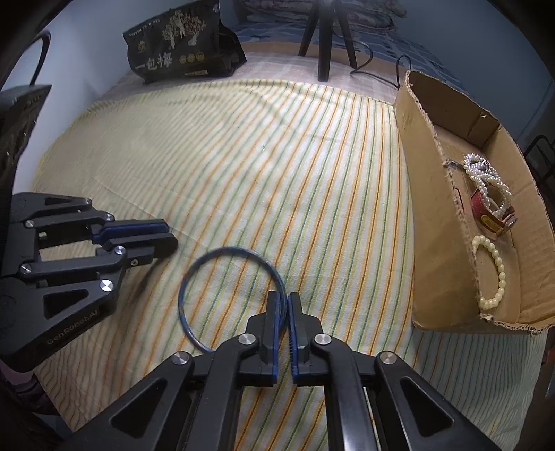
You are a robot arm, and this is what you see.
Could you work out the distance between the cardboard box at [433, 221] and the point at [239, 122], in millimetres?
192
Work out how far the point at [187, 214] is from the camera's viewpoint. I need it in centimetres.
14.9
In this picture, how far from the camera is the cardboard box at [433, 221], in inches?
4.0
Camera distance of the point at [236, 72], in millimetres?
259
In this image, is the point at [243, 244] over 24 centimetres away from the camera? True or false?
False.
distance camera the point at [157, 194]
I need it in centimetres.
15.9
